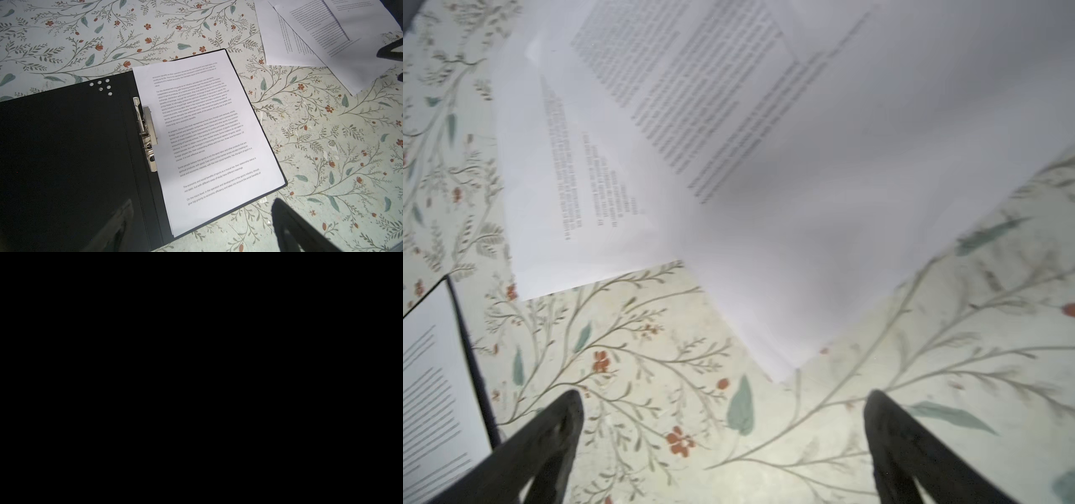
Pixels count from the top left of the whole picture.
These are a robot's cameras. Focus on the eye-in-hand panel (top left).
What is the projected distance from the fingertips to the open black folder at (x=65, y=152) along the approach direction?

14.0 cm

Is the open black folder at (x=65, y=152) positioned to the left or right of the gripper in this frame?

left

